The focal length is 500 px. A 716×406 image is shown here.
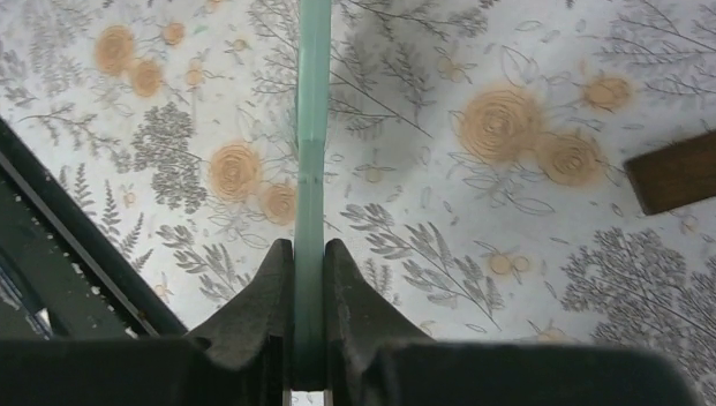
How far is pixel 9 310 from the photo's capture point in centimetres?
39.2

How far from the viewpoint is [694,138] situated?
25.0cm

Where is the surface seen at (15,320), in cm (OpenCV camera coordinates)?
(-28.4, 9.8, 39.0)

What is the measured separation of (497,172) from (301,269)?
194 mm

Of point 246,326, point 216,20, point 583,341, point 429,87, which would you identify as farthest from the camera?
point 216,20

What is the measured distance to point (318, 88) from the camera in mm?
153

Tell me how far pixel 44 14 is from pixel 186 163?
0.647 ft

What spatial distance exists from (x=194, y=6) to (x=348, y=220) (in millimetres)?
193

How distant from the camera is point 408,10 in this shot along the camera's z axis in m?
0.303

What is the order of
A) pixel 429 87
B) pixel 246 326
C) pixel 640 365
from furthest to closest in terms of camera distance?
pixel 429 87
pixel 246 326
pixel 640 365

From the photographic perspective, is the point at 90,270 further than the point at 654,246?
Yes

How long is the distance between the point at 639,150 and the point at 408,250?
0.431ft

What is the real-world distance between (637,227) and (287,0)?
0.811 ft

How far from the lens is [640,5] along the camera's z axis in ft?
0.880

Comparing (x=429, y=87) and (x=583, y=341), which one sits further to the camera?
(x=429, y=87)

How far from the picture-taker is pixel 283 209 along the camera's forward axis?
12.81 inches

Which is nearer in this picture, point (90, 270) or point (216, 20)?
point (216, 20)

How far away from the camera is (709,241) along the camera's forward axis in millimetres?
259

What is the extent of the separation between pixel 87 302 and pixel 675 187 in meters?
0.390

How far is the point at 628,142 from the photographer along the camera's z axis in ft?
0.884

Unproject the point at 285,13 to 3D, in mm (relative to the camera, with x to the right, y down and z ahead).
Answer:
(-49, -127, 326)

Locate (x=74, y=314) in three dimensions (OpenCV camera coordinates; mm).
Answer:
(-223, 88, 374)

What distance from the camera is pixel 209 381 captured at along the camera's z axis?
34 mm
